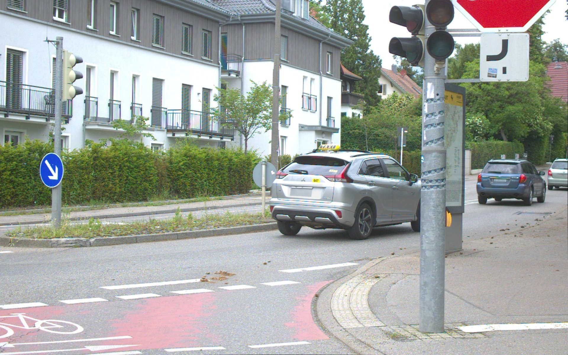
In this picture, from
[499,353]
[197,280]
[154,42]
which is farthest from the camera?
[154,42]

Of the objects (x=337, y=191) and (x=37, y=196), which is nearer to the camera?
(x=337, y=191)

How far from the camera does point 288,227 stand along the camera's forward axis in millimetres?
19347

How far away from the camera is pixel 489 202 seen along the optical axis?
33215mm

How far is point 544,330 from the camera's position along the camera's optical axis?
9.16 meters

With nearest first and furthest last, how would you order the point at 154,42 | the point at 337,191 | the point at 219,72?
the point at 337,191 → the point at 154,42 → the point at 219,72

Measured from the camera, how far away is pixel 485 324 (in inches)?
368

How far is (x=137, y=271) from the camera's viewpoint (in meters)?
13.7

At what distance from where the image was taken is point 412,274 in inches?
524

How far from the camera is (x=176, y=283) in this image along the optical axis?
40.5 ft

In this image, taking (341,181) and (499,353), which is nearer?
(499,353)

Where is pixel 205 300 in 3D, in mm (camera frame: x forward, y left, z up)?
(11080, 837, -1369)

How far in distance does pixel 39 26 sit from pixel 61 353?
32.7m

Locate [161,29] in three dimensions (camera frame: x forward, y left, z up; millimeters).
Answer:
(47847, 5710, 6755)

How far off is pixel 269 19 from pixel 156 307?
163ft

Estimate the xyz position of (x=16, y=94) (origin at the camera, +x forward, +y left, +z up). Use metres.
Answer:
(38.15, 10.00, 2.98)

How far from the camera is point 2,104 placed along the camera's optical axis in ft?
122

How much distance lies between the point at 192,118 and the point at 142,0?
718cm

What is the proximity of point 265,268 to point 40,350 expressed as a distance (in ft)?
20.3

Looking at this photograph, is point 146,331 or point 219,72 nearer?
point 146,331

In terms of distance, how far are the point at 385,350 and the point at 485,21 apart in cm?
297

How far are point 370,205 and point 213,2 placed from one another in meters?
35.1

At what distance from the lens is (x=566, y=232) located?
2014cm
